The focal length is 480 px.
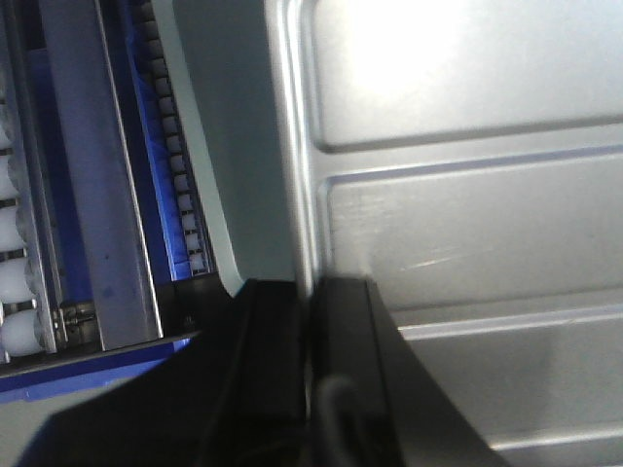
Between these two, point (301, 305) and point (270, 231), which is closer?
point (301, 305)

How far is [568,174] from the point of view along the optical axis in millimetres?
113

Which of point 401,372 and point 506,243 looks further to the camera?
point 506,243

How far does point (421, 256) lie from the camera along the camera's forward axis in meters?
0.12

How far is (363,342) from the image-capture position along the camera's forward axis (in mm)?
84

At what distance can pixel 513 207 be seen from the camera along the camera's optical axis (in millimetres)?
114

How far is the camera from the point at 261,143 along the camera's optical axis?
11.78 inches

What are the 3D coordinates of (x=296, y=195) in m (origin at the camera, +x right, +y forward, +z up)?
(-0.001, 0.110, 0.004)

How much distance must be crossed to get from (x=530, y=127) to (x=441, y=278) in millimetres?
41

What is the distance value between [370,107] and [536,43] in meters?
0.04

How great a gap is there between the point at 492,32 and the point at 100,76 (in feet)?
0.86

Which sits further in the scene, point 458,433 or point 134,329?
point 134,329

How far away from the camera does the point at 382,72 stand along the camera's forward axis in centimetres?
11.6

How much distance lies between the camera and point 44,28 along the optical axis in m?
0.31

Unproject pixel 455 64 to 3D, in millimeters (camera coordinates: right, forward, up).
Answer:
(37, 116, 35)

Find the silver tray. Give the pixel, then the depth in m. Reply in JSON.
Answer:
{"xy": [458, 223], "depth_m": 0.114}

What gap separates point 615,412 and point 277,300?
0.11 metres

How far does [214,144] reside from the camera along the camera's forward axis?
0.29 meters
